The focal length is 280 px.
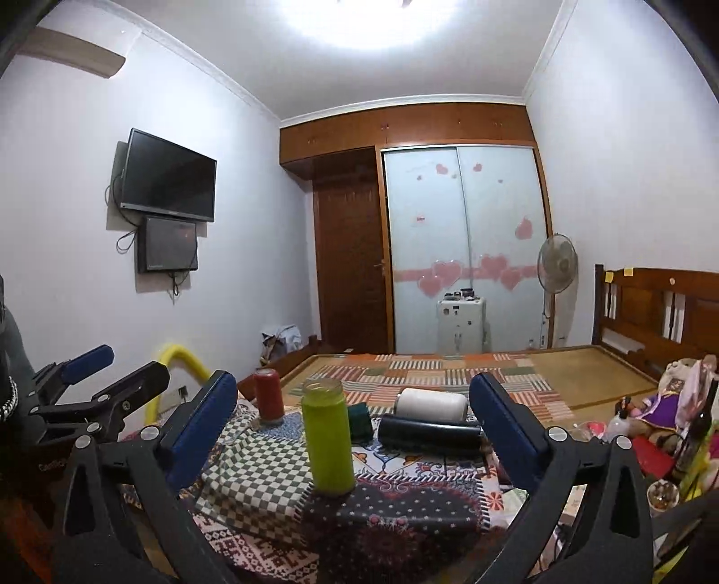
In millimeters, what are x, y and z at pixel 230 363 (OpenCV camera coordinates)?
(-874, 476, 1837)

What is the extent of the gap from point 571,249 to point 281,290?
2.536 m

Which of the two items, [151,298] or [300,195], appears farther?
[300,195]

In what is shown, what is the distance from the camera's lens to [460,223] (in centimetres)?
222.9

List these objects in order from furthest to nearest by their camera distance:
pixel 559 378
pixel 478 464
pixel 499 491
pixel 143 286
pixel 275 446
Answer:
pixel 143 286 > pixel 559 378 > pixel 275 446 > pixel 478 464 > pixel 499 491

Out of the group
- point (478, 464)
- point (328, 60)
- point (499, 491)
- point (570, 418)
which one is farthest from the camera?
point (328, 60)

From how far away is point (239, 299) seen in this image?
1989mm

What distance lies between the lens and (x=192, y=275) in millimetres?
1513

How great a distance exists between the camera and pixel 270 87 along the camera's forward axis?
5.950 ft

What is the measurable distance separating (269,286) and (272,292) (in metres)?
0.074

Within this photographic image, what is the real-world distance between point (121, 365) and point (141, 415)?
0.286 metres

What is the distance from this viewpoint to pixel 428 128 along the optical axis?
7.089 ft

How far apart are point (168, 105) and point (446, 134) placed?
2252 mm

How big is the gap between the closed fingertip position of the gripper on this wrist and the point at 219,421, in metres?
0.065

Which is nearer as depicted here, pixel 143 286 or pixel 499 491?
pixel 499 491

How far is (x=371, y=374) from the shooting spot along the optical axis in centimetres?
137.1

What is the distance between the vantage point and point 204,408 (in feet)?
0.290

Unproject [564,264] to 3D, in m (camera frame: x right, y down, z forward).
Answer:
(1.506, -0.237, 1.533)

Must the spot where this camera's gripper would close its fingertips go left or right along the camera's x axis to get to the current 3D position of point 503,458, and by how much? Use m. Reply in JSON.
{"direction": "right", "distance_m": 0.055}

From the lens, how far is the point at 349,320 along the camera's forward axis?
10.581ft

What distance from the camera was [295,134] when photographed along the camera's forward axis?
8.204ft

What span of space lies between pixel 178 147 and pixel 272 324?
170.4cm

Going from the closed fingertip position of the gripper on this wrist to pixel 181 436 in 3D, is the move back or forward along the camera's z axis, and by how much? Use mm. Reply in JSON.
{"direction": "back", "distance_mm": 58}

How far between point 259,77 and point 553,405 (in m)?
2.783

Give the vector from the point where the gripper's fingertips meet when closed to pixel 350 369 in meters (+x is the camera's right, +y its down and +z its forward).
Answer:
(-0.009, 0.351, 1.344)

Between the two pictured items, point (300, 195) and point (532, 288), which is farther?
point (300, 195)

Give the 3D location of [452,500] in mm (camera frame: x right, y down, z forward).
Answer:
(143, 288, 297)
